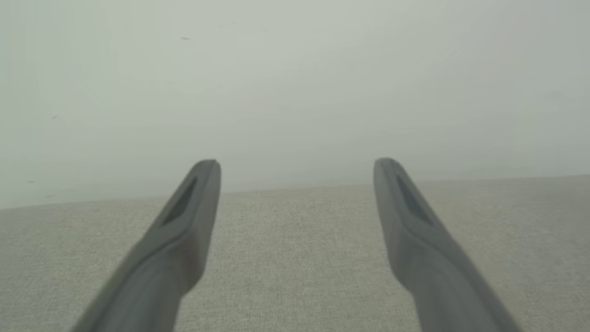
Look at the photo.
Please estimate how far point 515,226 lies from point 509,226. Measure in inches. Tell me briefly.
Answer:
Straight-line distance, point 515,226 to point 509,226: 0.3 in.
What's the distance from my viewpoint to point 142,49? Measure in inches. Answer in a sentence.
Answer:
The distance from the camera to point 142,49 is 22.6 in.
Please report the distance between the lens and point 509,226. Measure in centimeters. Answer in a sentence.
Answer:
In camera coordinates, point 509,226 has a depth of 40.1 cm.
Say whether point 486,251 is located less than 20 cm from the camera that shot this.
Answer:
no
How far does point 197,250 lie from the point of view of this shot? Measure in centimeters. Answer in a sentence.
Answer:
Seen from the camera, point 197,250 lies at a depth of 8.6 cm.
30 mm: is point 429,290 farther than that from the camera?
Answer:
yes
